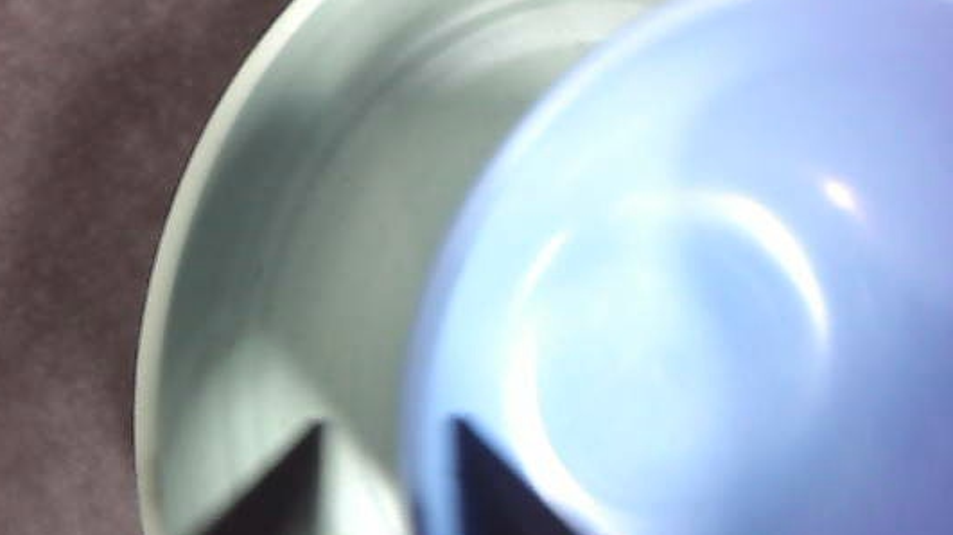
Operator: Moving the gripper left: does that take it away from the plate seen at column 340, row 153?
Robot: No.
Operator: What vertical direction in the picture is the blue bowl seen at column 688, row 315 from the plate seen at column 340, row 153, up or down?
Robot: Down.
Operator: Which horizontal direction in the frame leads the blue bowl seen at column 688, row 315 to the plate seen at column 340, row 153?
Robot: Left.
